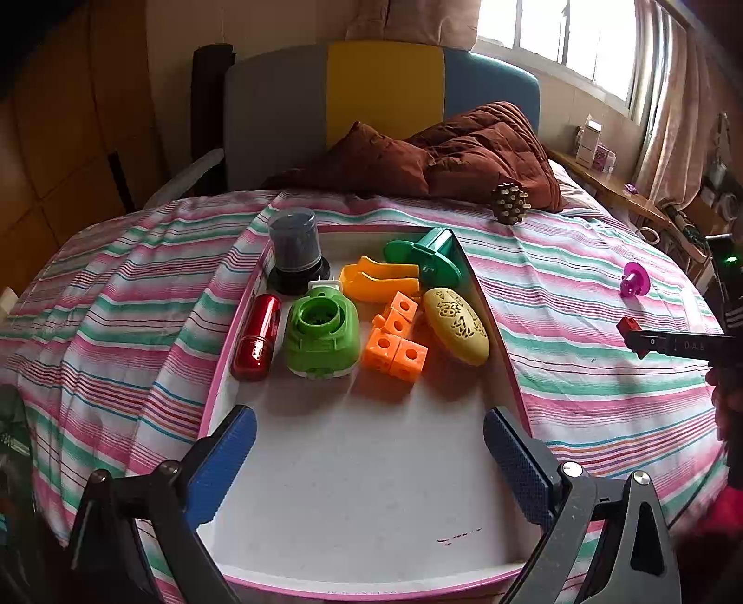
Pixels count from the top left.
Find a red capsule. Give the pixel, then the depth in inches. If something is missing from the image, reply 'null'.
(256, 336), 7.5 inches
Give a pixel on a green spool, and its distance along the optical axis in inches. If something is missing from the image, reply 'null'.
(426, 259), 9.4 inches
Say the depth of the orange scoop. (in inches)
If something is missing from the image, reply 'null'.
9.4 inches
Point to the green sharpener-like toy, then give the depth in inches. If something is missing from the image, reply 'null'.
(322, 331), 6.8 inches
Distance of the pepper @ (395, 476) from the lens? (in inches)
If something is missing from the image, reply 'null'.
null
